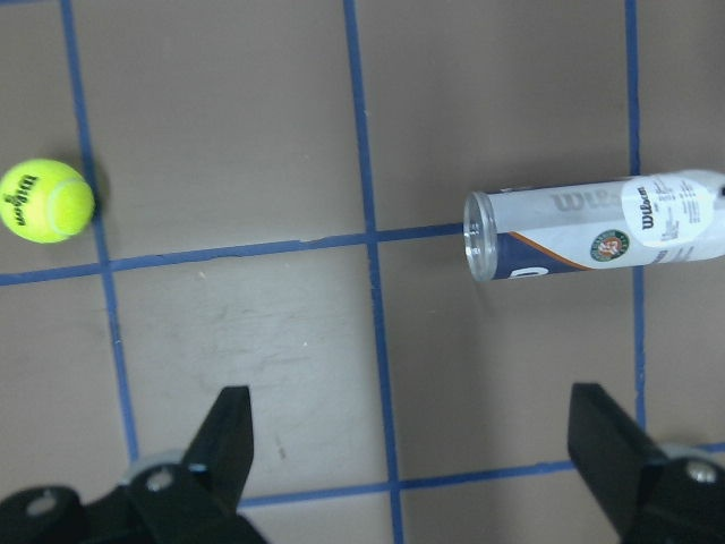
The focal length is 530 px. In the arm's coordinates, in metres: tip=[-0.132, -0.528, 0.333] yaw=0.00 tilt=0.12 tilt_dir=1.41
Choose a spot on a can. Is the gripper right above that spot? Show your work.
Can: at (660, 218)
Where the gripper would land: (386, 282)
Gap right in the image: about 0.209 m
Gap up in the image: about 0.053 m
Image right, in the arm's axes = (cos(yaw), sin(yaw)) = (cos(0.00), sin(0.00)) = (1.000, 0.000)
Image up, in the arm's axes = (-sin(yaw), cos(yaw)) = (0.000, 1.000)
Move = gap right * image right + gap up * image up = 0.209 * (1.000, 0.000) + 0.053 * (0.000, 1.000) = (0.209, 0.053) m
Target = tip + move = (-0.132, -0.528) + (0.209, 0.053) = (0.077, -0.475) m
Length of the move = sqrt(0.209^2 + 0.053^2) = 0.216 m
Lined up (within 0.02 m)? 0.216 >= 0.02, so no
